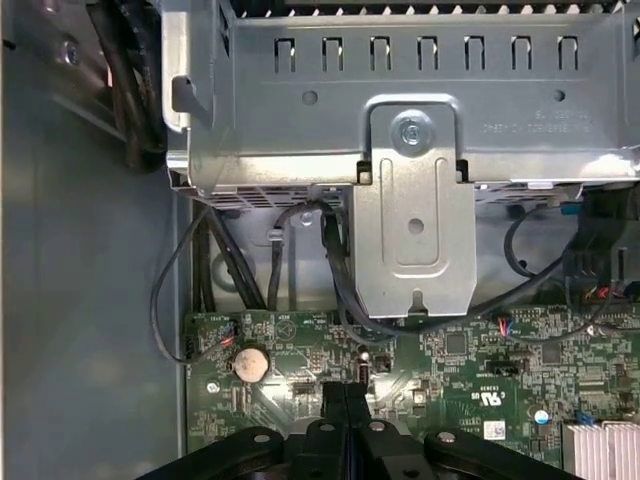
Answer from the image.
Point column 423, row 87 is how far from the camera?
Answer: About 157 mm from the camera.
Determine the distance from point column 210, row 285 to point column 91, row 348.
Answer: About 112 mm apart.
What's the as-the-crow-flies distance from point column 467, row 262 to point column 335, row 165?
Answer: They're about 65 mm apart.
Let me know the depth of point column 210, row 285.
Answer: Depth: 251 mm.
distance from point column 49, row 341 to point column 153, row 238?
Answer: Straight line: 88 mm.
